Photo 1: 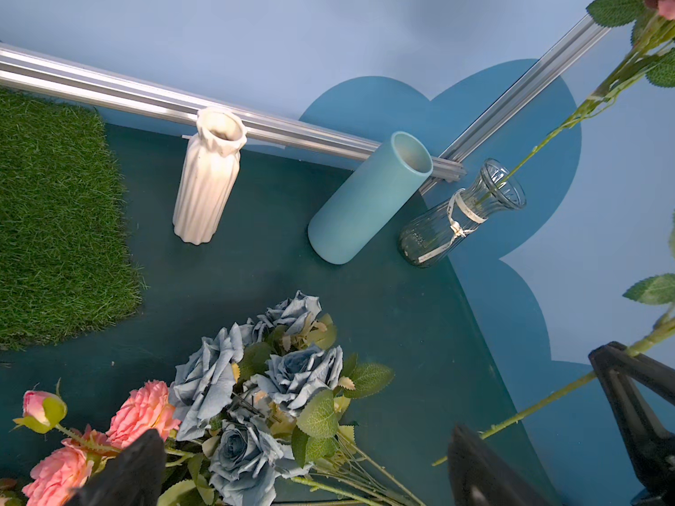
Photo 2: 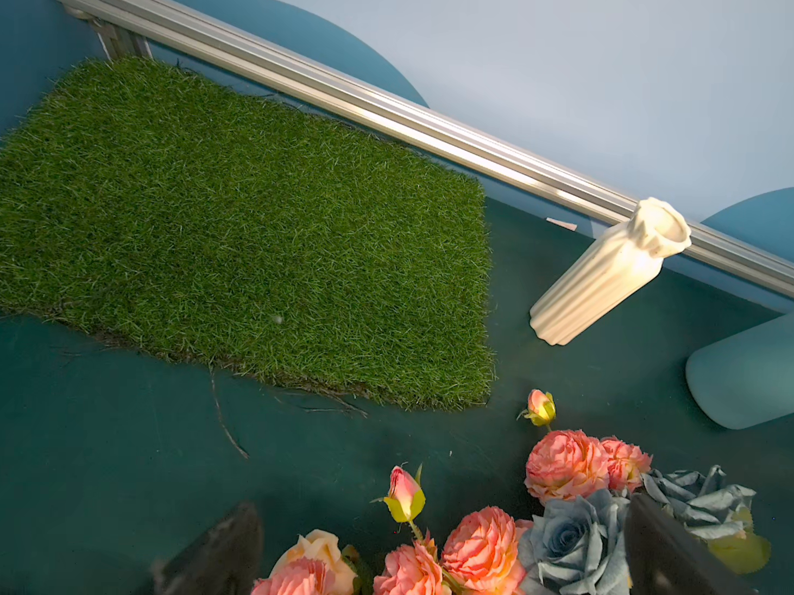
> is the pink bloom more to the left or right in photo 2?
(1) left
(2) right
(2) right
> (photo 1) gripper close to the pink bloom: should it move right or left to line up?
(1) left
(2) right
(1) left
